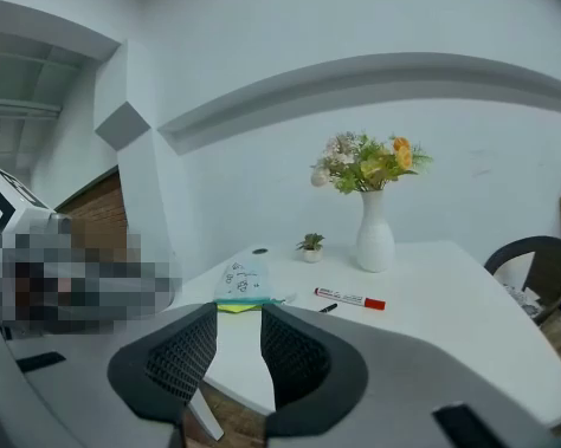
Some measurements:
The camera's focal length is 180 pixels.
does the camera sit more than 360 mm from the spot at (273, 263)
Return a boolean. true
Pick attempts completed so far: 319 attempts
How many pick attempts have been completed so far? 319 attempts
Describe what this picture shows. A two-fingered black gripper reaches toward a white table holding a white vase of flowers, a small potted plant, a red and white marker and a few other small items.
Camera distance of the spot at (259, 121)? roughly 789 mm
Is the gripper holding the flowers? No, it isn't.
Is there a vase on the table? Yes, there is.
